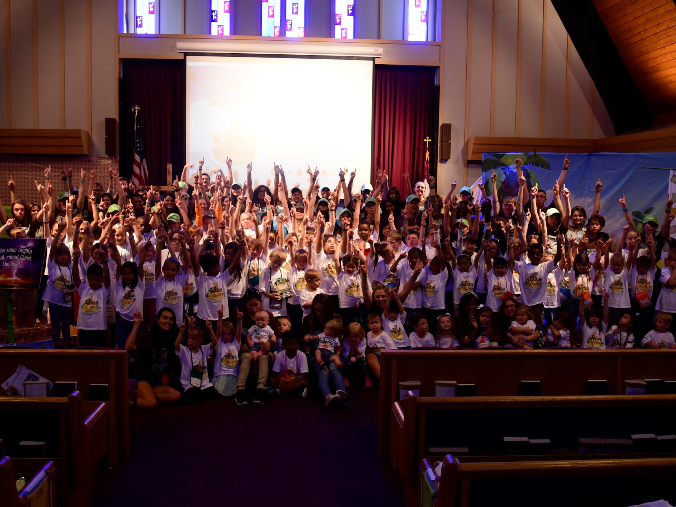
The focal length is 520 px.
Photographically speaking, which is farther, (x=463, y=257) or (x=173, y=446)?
(x=463, y=257)

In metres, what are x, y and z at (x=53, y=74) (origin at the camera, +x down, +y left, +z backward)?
(-3.49, 5.55, -10.18)

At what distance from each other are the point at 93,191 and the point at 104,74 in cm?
394

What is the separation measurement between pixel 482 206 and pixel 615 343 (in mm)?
2948

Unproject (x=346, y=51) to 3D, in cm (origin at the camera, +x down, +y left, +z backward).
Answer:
(-389, -16, -1008)

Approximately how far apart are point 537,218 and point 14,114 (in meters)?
9.79

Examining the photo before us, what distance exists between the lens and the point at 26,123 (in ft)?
33.4

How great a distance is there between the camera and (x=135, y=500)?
311 centimetres

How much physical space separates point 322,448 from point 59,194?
27.0ft

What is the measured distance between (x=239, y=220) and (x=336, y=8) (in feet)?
19.8

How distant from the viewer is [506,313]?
548 cm

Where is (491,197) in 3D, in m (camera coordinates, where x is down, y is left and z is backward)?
(-0.89, -2.43, -8.29)

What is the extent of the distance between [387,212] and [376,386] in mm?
2991

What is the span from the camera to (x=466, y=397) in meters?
2.87

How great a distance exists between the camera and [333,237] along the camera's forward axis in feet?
19.7

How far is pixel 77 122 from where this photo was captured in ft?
33.6

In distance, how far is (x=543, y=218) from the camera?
6.56 meters

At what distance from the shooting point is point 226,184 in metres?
8.22

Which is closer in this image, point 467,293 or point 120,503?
point 120,503

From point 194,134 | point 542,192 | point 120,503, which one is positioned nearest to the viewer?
point 120,503

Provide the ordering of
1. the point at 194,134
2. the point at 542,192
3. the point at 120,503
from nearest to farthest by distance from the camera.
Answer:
the point at 120,503 → the point at 542,192 → the point at 194,134

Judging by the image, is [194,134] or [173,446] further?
[194,134]

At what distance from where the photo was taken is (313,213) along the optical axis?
7.66 m
